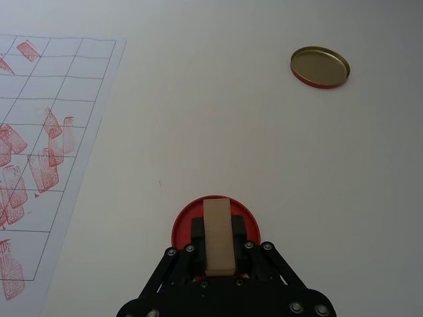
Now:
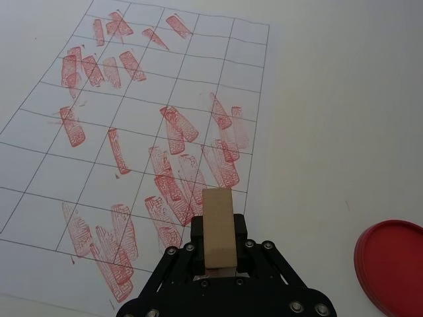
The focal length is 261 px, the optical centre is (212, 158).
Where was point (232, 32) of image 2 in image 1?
[78, 51]
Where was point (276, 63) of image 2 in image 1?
[114, 74]
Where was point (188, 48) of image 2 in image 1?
[33, 70]
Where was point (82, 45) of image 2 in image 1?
out of view
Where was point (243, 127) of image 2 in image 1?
[74, 134]
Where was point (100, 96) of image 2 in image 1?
out of view
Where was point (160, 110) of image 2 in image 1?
out of view
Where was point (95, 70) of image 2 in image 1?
out of view
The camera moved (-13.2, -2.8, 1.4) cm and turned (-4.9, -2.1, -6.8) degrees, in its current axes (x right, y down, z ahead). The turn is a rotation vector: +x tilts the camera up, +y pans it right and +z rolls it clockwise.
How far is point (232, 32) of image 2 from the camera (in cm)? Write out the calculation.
Match in image 1: (78, 51)
Lens distortion: small
Corrected for the turn = (78, 51) rotated by (4.9, 2.1, 6.8) degrees = (100, 11)
Parallax in x = 100 - 232 = -132 px
Pixels from centre = 100 - 212 = -112 px
Depth = (focal length · move right - pixels from centre · move ahead) / parallax = (261 · (-13.2) - (-112) · 1.4) / (-132) = (-3445.2 - (-156.8)) / (-132) = -3288.4 / (-132) = 24.9 cm
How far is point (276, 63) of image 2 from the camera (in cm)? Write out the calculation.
Match in image 1: (114, 74)
Lens distortion: small
Corrected for the turn = (114, 74) rotated by (4.9, 2.1, 6.8) degrees = (134, 39)
Parallax in x = 134 - 276 = -142 px
Pixels from centre = 134 - 212 = -78 px
Depth = (focal length · move right - pixels from centre · move ahead) / parallax = (261 · (-13.2) - (-78) · 1.4) / (-142) = (-3445.2 - (-109.2)) / (-142) = -3336 / (-142) = 23.5 cm
